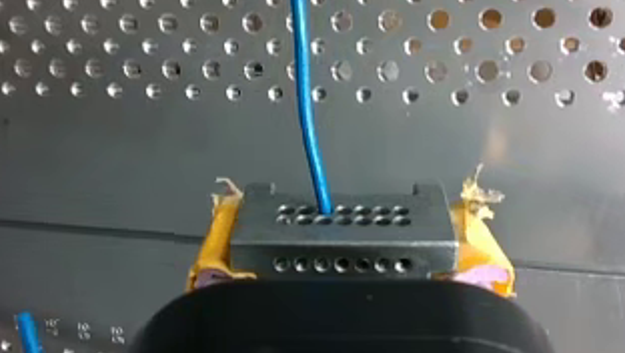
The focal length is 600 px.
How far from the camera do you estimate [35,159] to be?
1.013ft

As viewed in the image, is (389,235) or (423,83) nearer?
(389,235)

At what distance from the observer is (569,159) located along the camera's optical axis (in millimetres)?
235

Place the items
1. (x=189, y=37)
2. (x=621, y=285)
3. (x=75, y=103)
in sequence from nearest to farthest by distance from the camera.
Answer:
(x=621, y=285), (x=189, y=37), (x=75, y=103)

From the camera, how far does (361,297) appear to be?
0.272 feet

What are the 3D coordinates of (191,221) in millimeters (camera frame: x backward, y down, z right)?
(-290, 22, -58)

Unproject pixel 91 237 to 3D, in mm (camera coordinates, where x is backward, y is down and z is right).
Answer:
(-308, 31, -111)

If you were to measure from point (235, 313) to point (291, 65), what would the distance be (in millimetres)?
192

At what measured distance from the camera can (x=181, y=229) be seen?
292 mm

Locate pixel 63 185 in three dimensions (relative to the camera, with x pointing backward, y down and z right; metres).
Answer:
(-0.307, 0.005, -0.124)

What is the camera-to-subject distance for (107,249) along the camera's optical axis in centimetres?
30.7

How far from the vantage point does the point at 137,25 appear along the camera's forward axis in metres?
0.28

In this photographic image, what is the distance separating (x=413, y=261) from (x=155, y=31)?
0.678 feet

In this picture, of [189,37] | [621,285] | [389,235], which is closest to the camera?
[389,235]

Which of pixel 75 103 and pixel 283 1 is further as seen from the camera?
pixel 75 103

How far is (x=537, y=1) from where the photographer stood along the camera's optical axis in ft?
0.75

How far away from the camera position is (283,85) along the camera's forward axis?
263mm

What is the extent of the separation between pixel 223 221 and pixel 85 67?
0.656ft

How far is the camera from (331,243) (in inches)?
4.25

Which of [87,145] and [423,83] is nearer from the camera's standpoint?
[423,83]

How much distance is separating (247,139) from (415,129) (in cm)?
7.6

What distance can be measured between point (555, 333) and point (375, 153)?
0.11 m
